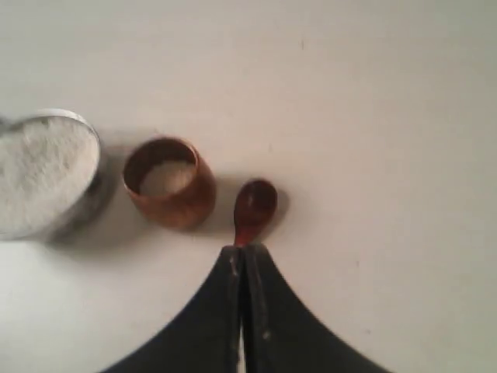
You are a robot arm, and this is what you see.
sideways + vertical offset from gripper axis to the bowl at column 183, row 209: left 0.051 meters, down 0.070 meters
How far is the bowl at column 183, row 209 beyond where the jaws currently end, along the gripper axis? 0.187 meters
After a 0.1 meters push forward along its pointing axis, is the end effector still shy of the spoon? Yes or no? yes
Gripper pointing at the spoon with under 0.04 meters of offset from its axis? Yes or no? no
